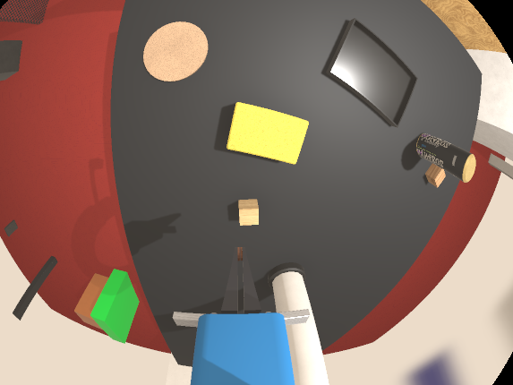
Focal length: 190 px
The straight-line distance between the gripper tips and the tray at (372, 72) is 33.7 centimetres.
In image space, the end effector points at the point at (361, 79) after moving up.
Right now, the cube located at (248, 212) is 12.5 centimetres from the gripper tips.
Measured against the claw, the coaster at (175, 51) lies left.
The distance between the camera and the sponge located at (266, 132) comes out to 23.8 centimetres.
